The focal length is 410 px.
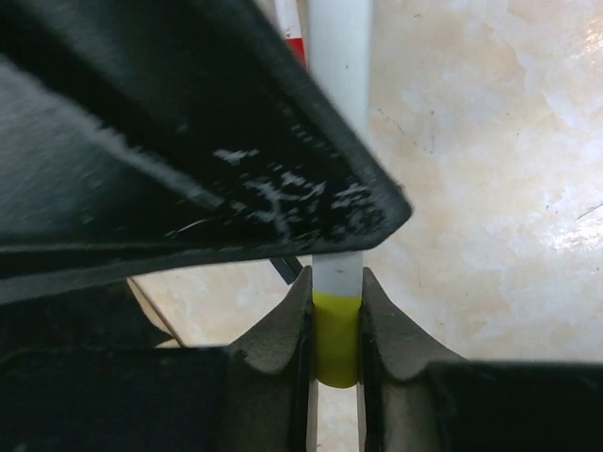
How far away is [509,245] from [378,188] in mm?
183

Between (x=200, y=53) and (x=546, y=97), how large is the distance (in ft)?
0.631

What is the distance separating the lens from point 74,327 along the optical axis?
34.8 cm

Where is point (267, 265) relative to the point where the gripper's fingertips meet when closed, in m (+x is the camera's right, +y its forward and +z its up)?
(-0.039, 0.159, -0.010)

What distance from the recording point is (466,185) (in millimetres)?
218

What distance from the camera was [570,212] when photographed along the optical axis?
198 mm

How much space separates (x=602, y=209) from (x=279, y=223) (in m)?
0.198

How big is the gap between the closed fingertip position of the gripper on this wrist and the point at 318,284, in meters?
0.050

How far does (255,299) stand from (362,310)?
234mm

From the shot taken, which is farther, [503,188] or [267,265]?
[267,265]

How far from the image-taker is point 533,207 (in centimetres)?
20.6

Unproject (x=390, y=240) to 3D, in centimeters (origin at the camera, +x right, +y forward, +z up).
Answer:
(5.6, 25.2, -0.9)

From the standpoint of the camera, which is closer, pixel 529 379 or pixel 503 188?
pixel 529 379

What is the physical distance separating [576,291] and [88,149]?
24.2 centimetres

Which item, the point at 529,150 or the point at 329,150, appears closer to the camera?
the point at 329,150

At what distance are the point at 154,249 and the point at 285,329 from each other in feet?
0.120

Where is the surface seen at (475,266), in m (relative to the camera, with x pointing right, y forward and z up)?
(0.103, 0.233, -0.024)

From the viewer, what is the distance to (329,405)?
1.096 feet

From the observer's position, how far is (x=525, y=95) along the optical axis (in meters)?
0.189

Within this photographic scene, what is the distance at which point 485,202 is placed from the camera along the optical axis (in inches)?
8.53

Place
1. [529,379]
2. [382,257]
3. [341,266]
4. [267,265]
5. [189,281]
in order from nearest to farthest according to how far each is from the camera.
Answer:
[529,379]
[341,266]
[382,257]
[267,265]
[189,281]

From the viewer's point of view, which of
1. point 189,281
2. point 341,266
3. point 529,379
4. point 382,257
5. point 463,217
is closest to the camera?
point 529,379

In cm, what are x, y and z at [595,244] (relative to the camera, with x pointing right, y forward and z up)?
(15.4, 19.8, -1.0)

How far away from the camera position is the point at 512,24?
181mm

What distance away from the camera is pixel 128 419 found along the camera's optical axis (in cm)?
3.2

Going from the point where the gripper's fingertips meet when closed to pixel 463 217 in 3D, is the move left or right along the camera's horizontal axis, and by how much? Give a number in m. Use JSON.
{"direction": "right", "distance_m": 0.079}

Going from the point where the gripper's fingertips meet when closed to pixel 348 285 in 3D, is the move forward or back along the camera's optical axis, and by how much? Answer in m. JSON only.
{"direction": "back", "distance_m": 0.051}
